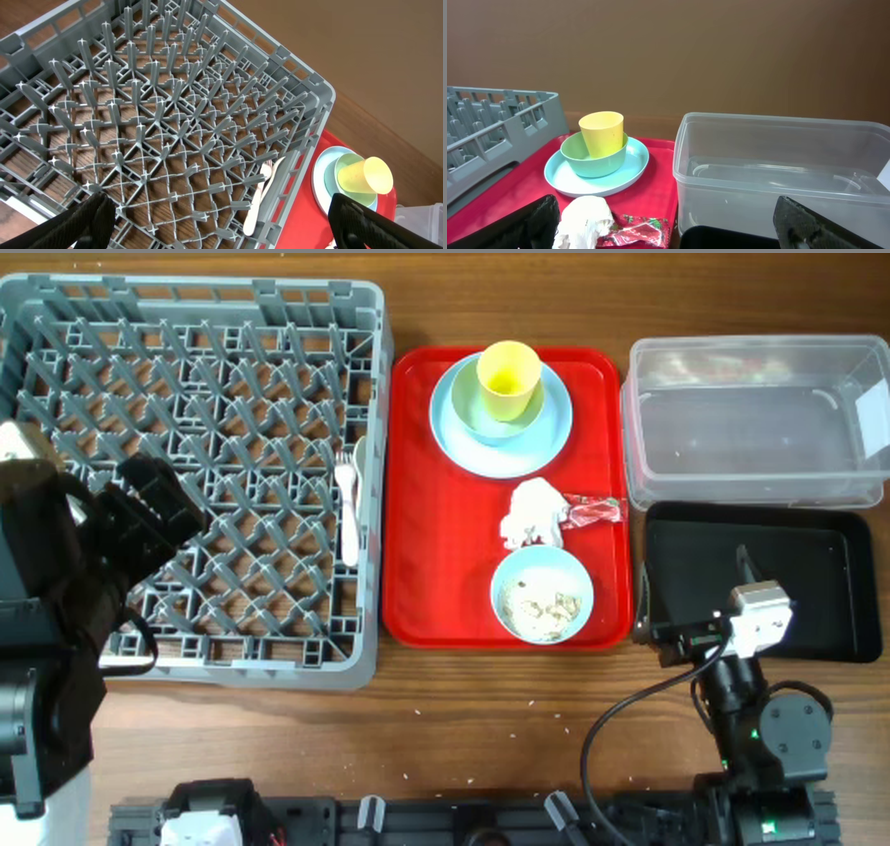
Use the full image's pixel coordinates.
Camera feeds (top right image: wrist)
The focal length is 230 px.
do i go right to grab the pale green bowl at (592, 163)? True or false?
False

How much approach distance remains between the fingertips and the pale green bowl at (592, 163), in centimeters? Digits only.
22.5

